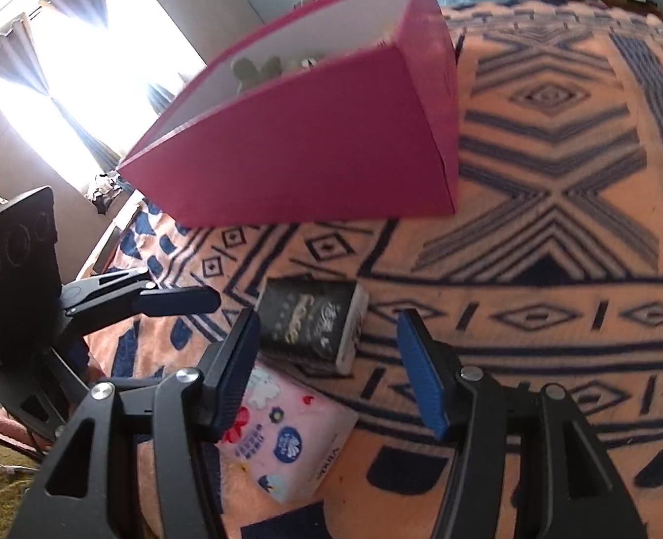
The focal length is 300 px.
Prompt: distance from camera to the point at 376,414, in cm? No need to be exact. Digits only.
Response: 13

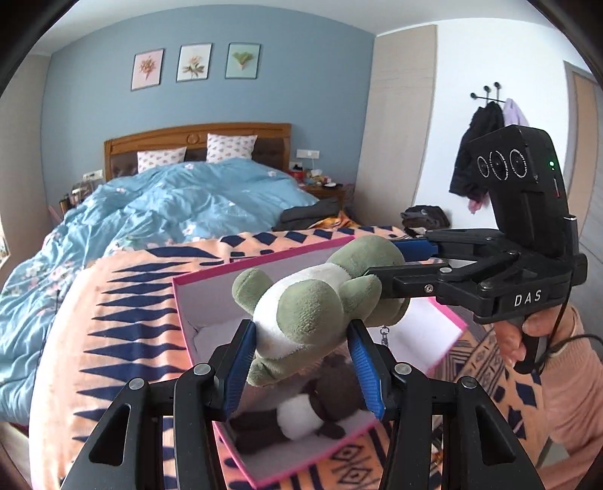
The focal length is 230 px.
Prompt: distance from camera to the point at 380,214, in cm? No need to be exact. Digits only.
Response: 223

